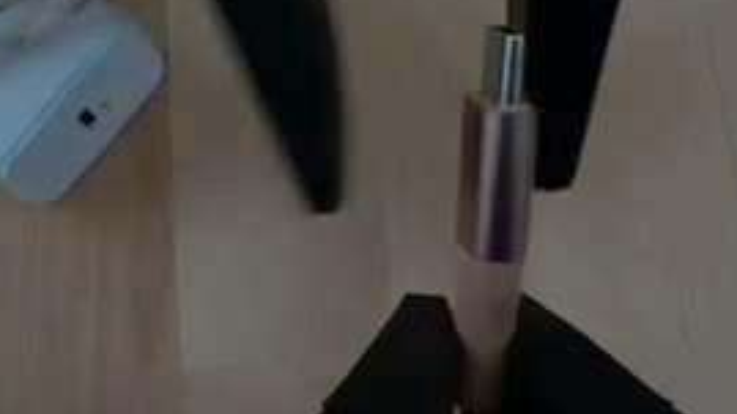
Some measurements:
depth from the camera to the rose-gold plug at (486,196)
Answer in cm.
9.2
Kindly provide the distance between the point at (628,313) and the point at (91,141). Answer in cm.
11.5
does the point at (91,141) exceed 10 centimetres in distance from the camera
Yes
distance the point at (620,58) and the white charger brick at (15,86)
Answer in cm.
12.4
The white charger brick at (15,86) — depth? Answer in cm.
16.3
